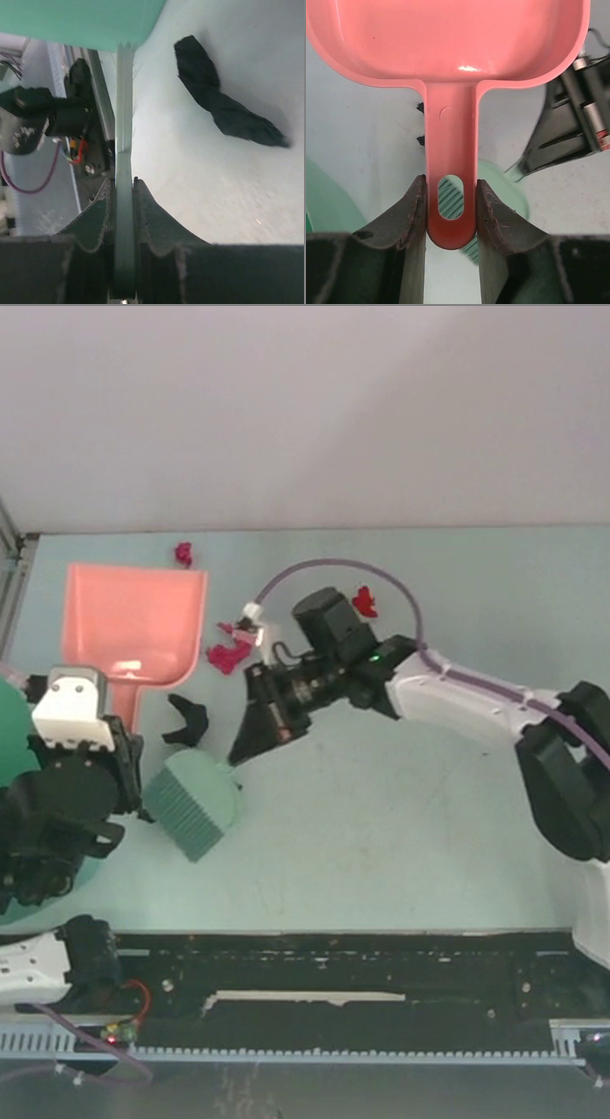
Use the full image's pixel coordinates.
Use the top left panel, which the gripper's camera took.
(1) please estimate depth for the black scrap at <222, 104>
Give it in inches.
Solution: It's 9.9 in away.
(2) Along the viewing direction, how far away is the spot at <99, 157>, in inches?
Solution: I'd estimate 16.2 in.
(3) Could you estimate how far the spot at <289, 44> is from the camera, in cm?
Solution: It's about 22.5 cm away.
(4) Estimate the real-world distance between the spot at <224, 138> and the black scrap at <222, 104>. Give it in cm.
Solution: Around 3.5 cm, point to point.
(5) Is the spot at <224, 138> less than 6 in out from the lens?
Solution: No
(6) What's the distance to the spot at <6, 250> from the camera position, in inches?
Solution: Roughly 1.2 in.
